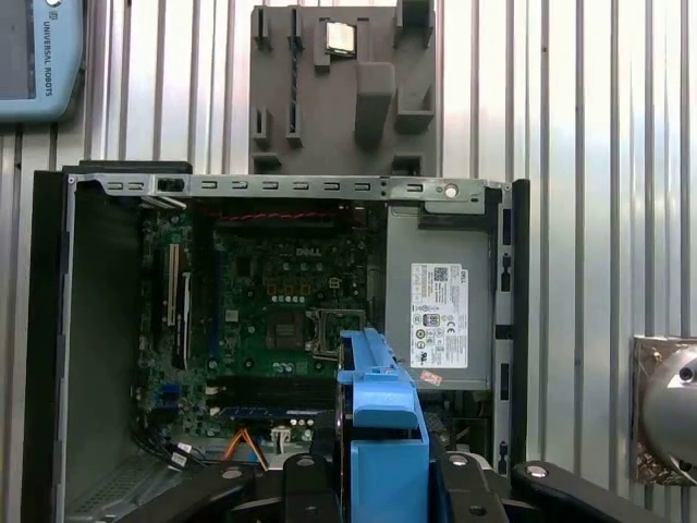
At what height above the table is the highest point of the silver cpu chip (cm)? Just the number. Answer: 2.1
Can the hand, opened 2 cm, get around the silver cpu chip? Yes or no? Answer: no
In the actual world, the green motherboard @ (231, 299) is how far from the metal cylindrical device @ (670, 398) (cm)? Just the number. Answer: 46.8
